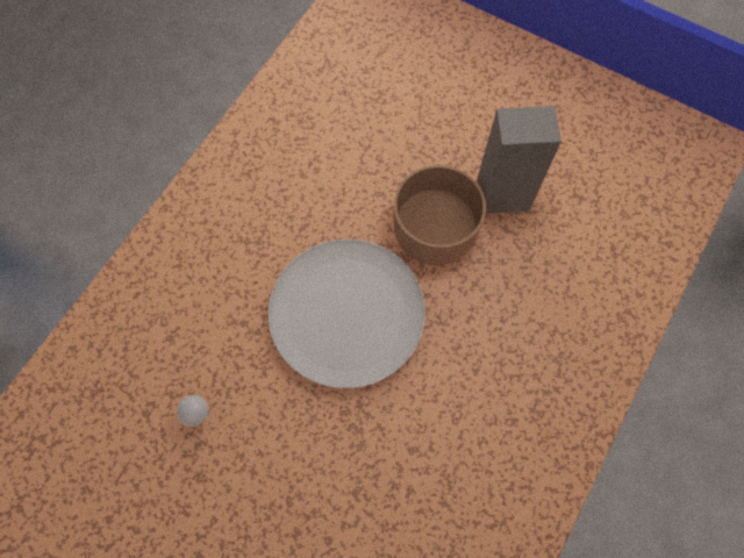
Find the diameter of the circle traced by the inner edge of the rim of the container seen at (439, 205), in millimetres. approx. 125mm
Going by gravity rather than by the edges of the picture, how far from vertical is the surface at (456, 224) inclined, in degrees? approx. 90°
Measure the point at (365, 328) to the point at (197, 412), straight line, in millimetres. approx. 262mm
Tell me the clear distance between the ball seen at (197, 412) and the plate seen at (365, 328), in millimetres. approx. 120mm
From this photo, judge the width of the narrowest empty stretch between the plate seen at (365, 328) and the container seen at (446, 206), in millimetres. approx. 18mm
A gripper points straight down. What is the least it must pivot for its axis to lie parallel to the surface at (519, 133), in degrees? approx. 90°
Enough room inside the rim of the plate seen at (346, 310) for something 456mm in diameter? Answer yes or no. no
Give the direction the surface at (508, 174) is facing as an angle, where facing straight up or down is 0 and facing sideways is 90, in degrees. approx. 90°
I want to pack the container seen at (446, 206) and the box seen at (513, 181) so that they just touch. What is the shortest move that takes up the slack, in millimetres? approx. 7mm
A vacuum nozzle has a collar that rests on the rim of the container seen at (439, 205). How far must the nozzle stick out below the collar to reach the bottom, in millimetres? approx. 66mm
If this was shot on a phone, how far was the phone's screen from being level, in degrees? approx. 21°
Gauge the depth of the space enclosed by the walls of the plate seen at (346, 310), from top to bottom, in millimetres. approx. 15mm
